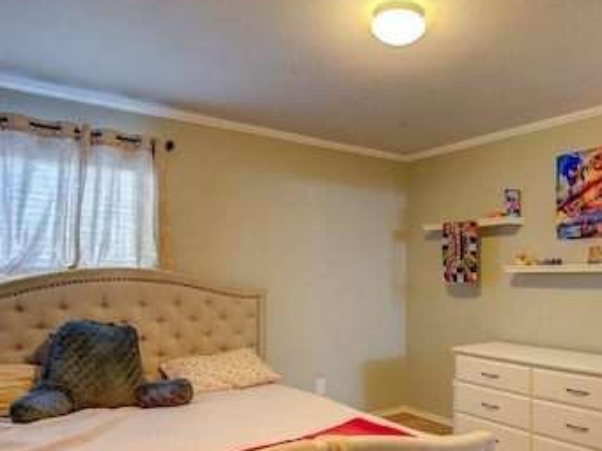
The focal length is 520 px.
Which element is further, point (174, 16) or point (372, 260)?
point (372, 260)

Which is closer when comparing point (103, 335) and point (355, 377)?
point (103, 335)

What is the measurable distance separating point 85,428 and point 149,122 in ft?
6.81

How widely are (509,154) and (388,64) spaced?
1.54 metres

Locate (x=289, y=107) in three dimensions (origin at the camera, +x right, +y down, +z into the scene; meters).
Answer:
(-0.05, -0.77, 3.51)

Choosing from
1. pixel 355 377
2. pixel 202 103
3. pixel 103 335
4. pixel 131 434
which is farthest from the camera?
pixel 355 377

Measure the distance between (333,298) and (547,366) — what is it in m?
1.89

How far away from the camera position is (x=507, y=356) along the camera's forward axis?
10.0 ft

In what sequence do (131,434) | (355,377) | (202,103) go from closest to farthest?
(131,434) < (202,103) < (355,377)

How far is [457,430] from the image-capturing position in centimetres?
333

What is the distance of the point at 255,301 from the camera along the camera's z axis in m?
3.77

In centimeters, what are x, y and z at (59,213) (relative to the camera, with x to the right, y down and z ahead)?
(-138, -6, 331)

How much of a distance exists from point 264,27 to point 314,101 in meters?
0.98

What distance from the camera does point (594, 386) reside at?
100 inches

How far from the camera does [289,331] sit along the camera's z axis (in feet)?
13.3

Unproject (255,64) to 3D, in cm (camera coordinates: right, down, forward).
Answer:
(-21, -83, 285)

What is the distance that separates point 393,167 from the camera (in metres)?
4.70

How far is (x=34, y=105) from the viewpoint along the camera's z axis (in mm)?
3385

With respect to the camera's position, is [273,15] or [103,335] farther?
[103,335]

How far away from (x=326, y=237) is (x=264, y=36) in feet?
6.75

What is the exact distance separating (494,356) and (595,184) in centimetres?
130

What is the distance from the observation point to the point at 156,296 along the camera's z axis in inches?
134

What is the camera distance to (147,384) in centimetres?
282
